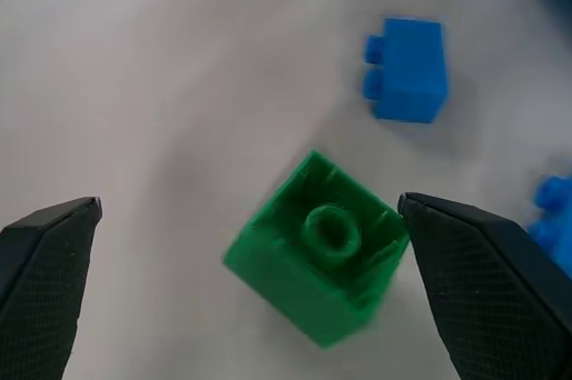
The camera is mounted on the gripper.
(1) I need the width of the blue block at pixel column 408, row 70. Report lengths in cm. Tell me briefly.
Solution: That'd be about 2.4 cm.
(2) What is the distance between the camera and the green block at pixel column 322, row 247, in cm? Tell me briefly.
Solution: 10.6 cm from the camera.
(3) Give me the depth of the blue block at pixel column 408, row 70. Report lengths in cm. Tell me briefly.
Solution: Approximately 13.4 cm.
